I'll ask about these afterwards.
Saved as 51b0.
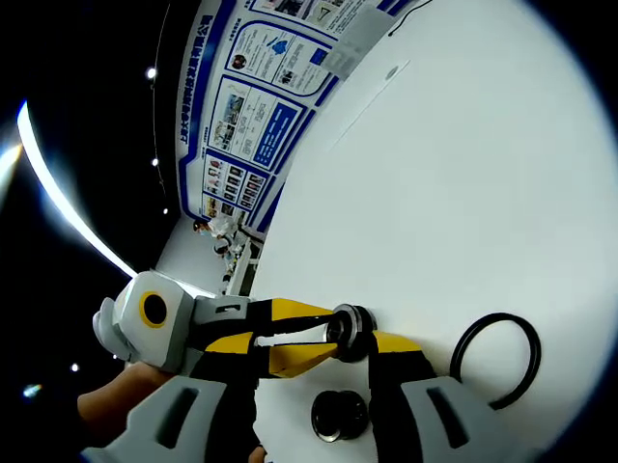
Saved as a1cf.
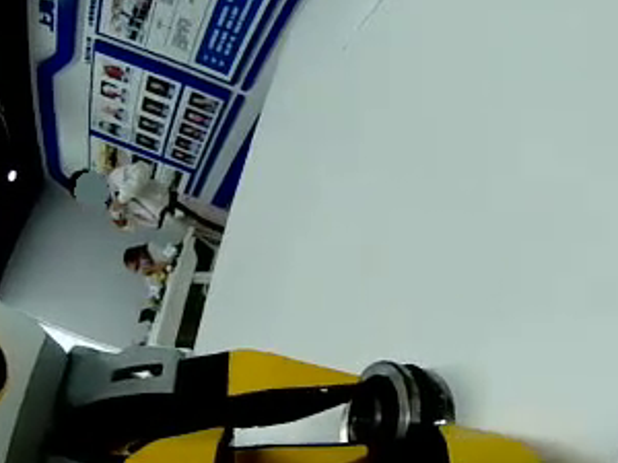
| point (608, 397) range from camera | 78 mm |
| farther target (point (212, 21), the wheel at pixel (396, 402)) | point (212, 21) |
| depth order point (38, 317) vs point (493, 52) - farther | point (38, 317) |
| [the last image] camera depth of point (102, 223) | 4115 mm |
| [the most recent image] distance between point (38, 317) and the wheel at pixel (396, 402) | 4445 mm |
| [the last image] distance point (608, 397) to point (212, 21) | 2689 mm |
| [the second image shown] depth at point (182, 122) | 3159 mm |
